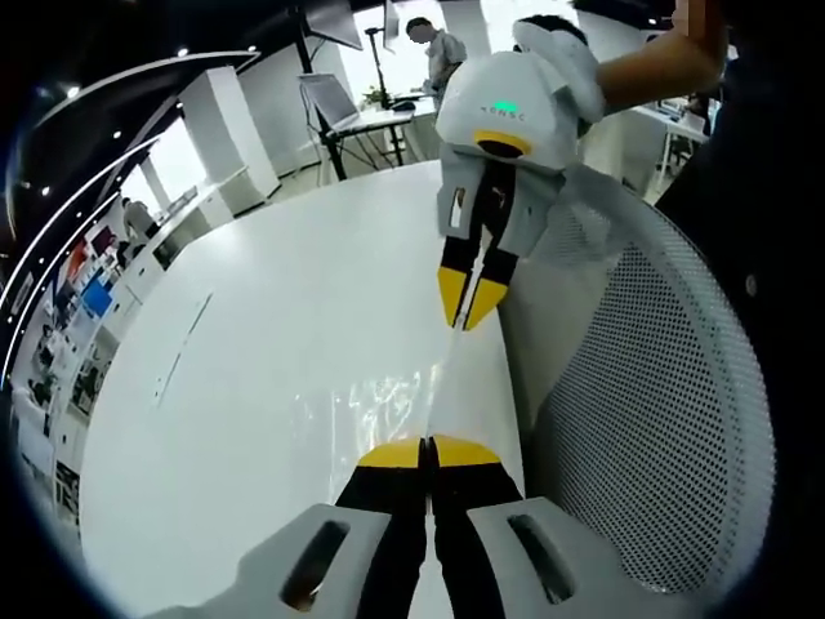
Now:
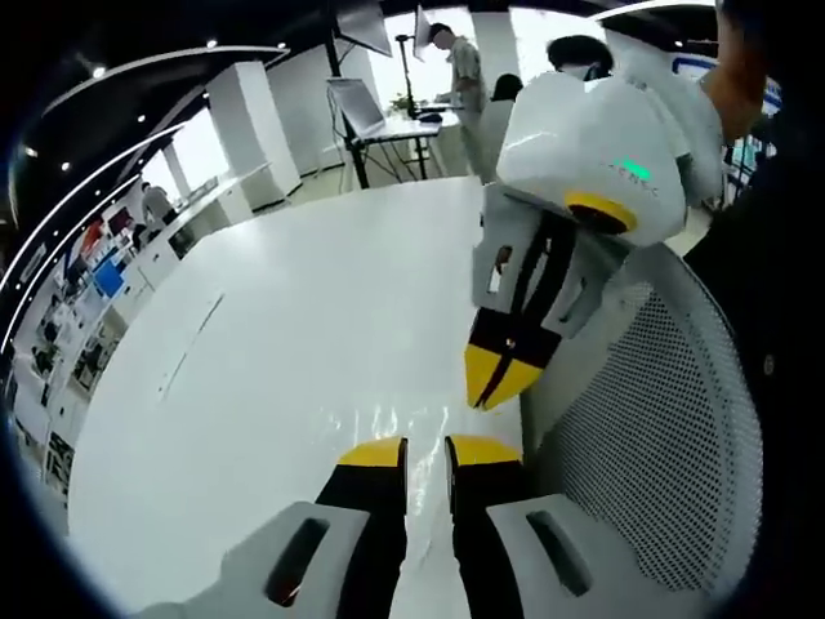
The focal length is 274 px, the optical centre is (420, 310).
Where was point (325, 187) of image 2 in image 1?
[304, 185]
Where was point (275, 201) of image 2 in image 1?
[255, 204]
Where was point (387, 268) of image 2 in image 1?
[368, 252]
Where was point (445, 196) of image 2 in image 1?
[421, 179]
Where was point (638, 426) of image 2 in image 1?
[630, 379]
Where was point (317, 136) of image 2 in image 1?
[293, 135]
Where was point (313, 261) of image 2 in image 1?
[296, 253]
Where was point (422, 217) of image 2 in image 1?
[399, 201]
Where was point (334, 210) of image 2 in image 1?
[313, 204]
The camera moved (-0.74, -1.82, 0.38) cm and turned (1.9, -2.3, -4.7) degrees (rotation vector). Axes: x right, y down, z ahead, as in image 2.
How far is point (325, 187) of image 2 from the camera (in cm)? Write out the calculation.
Match in image 1: (304, 185)
Lens distortion: too large to triangulate
Depth by eye ≈ 356.5 cm
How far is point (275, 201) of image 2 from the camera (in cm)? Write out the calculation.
Match in image 1: (255, 204)
Lens distortion: too large to triangulate
Depth by eye ≈ 360.3 cm
